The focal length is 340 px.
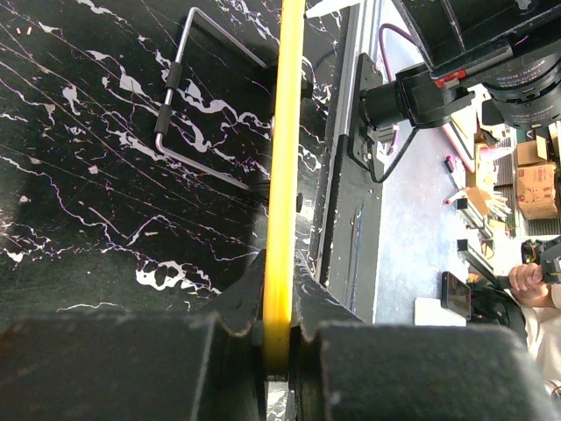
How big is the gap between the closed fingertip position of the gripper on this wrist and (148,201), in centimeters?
17.3

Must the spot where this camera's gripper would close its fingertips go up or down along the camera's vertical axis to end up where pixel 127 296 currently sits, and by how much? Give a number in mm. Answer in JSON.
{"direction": "down", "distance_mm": 45}

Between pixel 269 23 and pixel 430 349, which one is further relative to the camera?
pixel 269 23

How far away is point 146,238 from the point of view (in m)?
0.28

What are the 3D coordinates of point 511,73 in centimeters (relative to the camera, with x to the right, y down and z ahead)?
(16.6, -10.2, 24.5)

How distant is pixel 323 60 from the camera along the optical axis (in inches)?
19.37

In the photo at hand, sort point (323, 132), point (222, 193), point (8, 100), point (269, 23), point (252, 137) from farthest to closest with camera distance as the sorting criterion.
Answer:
point (323, 132) > point (269, 23) > point (252, 137) > point (222, 193) > point (8, 100)

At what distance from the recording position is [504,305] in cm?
100.2

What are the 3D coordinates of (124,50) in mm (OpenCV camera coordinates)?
(-130, -135, 279)

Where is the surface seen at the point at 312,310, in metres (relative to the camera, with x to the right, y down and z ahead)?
(0.008, 0.024, 0.086)

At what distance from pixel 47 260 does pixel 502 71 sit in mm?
333

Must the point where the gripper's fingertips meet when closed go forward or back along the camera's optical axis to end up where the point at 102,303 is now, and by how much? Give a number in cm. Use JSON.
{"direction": "forward", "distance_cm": 9.8}

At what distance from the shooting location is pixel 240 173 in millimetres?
357

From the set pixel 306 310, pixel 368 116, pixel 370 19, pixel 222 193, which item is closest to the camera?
pixel 306 310

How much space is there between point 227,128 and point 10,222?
7.93 inches

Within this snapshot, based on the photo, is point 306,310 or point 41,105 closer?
point 306,310

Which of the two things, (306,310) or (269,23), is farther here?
(269,23)

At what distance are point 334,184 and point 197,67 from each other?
0.24 meters

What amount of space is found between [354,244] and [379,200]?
10.6 cm

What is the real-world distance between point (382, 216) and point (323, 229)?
0.16m

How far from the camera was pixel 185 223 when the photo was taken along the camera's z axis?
11.98 inches

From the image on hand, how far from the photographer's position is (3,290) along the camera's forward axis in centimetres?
20.8

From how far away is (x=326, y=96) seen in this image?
1.607 ft

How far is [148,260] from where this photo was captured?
0.906 feet

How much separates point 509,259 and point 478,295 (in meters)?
0.14

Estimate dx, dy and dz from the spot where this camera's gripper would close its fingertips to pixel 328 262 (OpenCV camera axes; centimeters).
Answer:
(6.3, 4.5, 29.7)

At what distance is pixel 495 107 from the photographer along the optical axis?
1.040ft
